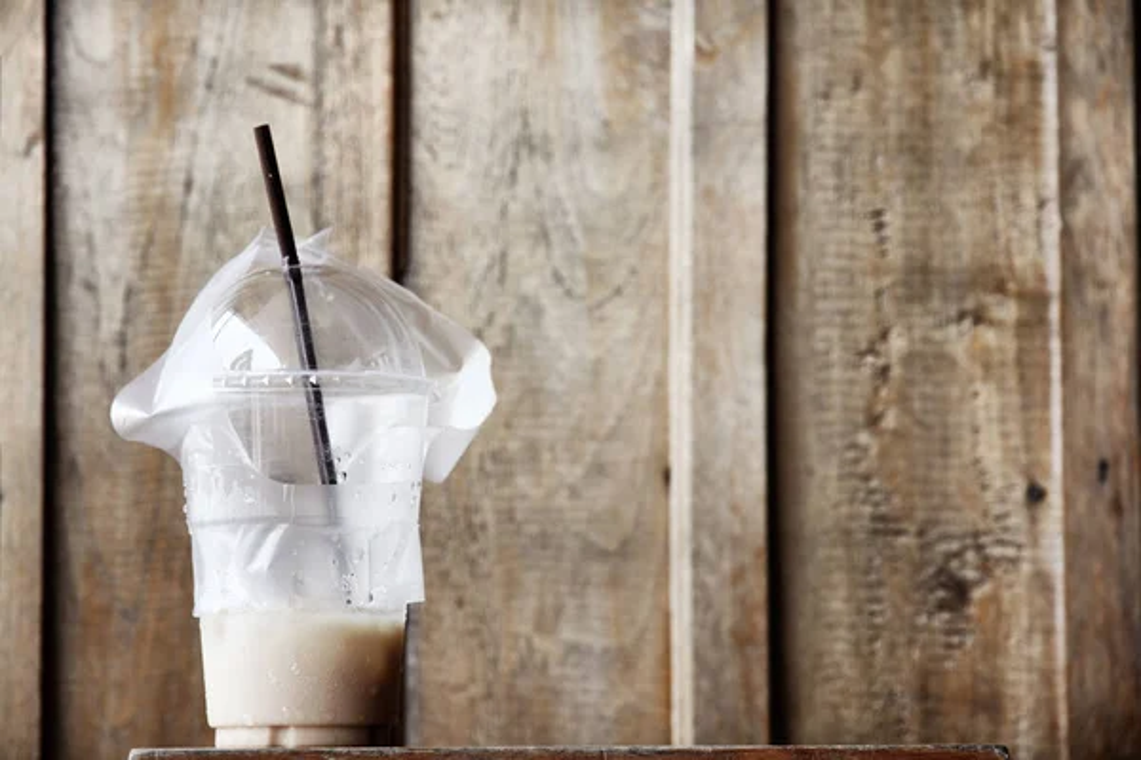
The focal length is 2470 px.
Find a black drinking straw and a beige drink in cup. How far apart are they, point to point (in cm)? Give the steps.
Black drinking straw: at (295, 299), depth ≈ 94.8 cm
Beige drink in cup: at (288, 512), depth ≈ 93.7 cm
Offset across the image ≈ 8.1 cm
Depth offset = 94.8 - 93.7 = 1.1 cm
Distance = √(offset across the image² + depth offset²) = √(8.1² + 1.1²) = 8.2 cm
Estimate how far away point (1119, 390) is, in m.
1.167
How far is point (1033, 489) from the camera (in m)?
1.157
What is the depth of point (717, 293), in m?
1.153
